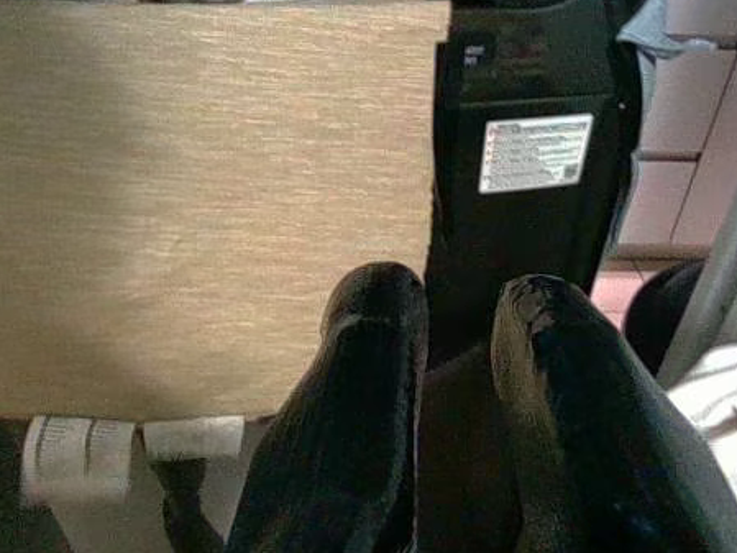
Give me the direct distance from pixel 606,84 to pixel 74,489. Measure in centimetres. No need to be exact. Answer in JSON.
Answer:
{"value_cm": 48}
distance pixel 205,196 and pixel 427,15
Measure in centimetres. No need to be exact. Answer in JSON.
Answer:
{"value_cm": 16}
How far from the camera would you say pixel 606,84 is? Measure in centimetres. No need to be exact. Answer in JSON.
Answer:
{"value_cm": 37}
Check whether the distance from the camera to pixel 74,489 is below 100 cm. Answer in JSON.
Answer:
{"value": true}
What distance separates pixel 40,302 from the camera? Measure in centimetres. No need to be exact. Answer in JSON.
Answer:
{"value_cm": 43}
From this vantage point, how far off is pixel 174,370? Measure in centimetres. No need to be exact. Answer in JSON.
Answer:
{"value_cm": 46}
